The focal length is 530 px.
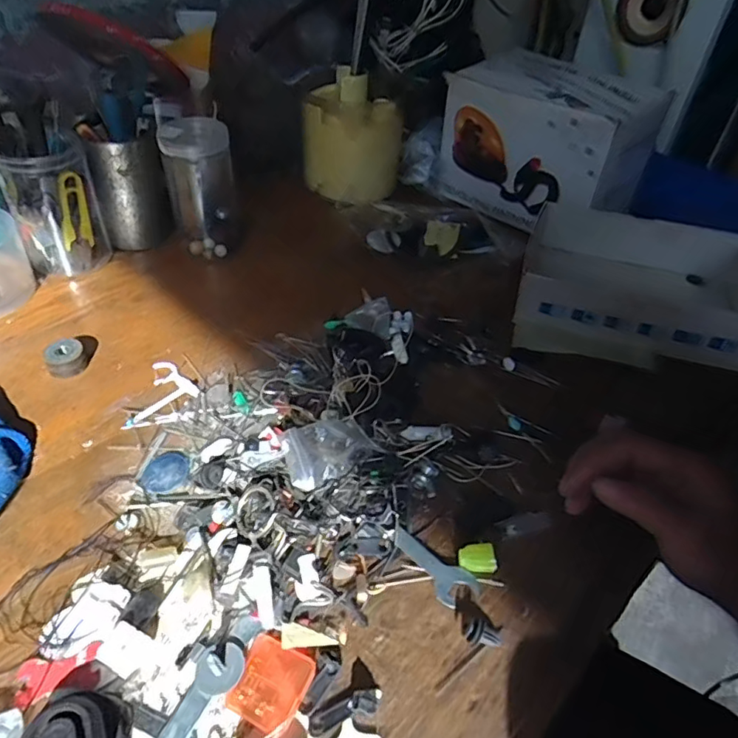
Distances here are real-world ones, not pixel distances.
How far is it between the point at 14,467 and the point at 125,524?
0.085m

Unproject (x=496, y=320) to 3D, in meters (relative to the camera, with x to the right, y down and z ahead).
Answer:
(0.119, -0.046, 0.498)

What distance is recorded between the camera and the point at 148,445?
378 mm

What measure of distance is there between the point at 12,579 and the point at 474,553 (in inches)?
10.47

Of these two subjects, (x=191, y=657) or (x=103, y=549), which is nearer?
(x=191, y=657)

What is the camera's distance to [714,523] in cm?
28.7

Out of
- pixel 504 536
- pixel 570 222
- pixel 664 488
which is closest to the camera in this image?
pixel 664 488

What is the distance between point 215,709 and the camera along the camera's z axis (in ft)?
0.874

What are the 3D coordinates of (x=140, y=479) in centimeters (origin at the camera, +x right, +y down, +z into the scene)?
(-15.1, 7.3, 35.6)

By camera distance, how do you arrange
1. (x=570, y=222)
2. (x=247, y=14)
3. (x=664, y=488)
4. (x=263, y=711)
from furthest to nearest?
(x=247, y=14), (x=570, y=222), (x=664, y=488), (x=263, y=711)

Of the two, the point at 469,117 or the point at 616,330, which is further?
the point at 469,117

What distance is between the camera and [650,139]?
1.752 ft

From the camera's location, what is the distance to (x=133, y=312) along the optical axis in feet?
1.591

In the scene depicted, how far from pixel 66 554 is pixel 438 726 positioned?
0.754 feet

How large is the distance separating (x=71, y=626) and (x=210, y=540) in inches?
3.14

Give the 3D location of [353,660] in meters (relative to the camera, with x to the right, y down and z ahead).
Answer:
(-0.008, 0.153, 0.284)

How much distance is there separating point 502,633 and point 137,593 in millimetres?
202

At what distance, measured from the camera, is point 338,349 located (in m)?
0.417

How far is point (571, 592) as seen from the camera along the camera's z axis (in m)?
0.313

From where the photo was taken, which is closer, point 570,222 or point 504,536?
point 504,536

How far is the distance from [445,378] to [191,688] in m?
0.280

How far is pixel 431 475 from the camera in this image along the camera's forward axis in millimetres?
361

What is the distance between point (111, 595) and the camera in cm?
29.5
